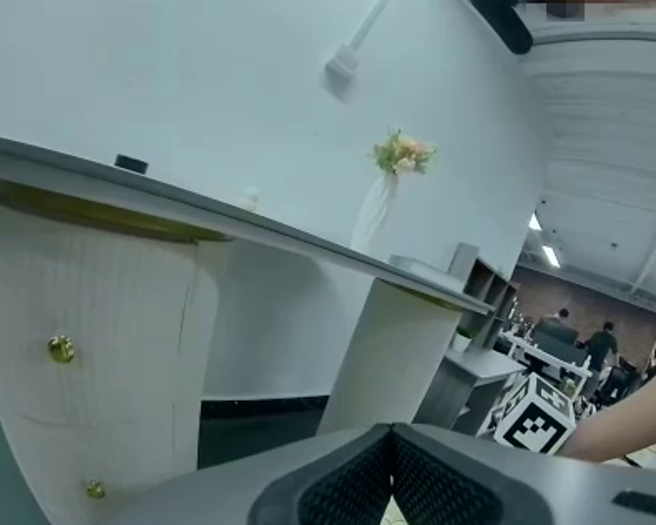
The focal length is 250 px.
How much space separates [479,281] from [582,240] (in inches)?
148.40

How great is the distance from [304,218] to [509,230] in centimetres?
156.1

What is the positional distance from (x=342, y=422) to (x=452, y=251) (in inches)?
40.84

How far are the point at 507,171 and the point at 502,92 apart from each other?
50.2 cm

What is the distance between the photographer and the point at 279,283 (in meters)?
0.862

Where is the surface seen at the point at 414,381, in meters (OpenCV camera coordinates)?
(0.223, 0.317, 0.594)

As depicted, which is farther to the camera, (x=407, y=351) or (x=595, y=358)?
(x=595, y=358)

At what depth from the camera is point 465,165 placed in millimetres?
1141

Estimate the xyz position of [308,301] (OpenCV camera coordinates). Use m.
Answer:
(-0.075, 0.140, 0.925)

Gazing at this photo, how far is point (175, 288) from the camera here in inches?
11.85

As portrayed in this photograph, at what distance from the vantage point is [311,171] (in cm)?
79.9

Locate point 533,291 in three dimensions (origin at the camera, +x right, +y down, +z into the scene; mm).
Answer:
(4159, 461, 4035)

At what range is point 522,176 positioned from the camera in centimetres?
148.3

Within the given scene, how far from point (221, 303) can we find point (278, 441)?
22.41 inches

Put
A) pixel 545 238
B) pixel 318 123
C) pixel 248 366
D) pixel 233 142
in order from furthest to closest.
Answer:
pixel 545 238
pixel 248 366
pixel 318 123
pixel 233 142

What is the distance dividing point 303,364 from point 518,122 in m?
1.951

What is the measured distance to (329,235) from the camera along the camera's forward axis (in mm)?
884

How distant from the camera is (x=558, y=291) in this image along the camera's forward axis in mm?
3666

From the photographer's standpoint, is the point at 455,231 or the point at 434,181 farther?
the point at 455,231

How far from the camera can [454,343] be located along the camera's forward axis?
1303 mm

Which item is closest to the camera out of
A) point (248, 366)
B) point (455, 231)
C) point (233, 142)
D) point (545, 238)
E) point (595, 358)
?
point (233, 142)

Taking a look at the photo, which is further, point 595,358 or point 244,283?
point 595,358

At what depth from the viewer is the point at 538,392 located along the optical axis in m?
0.186
